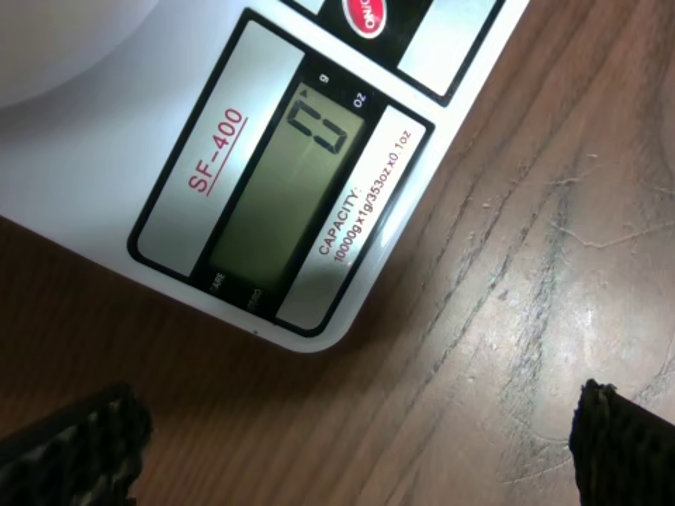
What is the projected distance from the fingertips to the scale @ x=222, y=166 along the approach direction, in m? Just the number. 0.043
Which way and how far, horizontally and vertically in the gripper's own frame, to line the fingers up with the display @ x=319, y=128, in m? left 0.011, then up 0.049
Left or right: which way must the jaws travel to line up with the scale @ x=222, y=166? left
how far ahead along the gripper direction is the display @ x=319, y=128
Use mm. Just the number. 51
